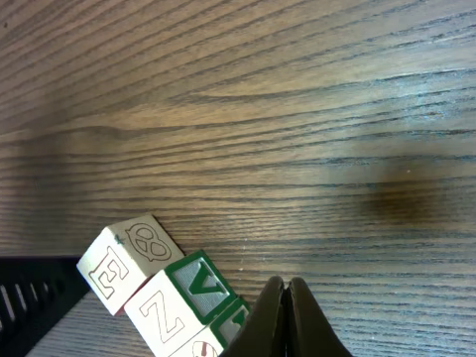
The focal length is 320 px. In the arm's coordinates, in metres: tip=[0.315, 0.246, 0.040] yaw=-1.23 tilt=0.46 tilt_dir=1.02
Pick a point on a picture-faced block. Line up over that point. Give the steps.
Picture-faced block: at (132, 251)
Spot straight below the gripper: (318, 248)
Offset right in the image ≈ -0.077 m
Offset up in the image ≈ -0.002 m
Image right, in the arm's axes = (cos(yaw), sin(yaw)) = (cos(-1.23), sin(-1.23)) = (0.334, -0.942)
Image up, in the arm's axes = (-sin(yaw), cos(yaw)) = (0.942, 0.334)
Move = offset right × image right + offset up × image up = -0.077 × (0.334, -0.942) + (-0.002) × (0.942, 0.334) = (-0.028, 0.072) m
Goal = tip + move = (0.315, 0.246) + (-0.028, 0.072) = (0.287, 0.318) m
Distance to move = √((-0.028)² + 0.072²) = 0.077 m
Lined up before moving (within 0.02 m)? 0.077 ≥ 0.02, so no
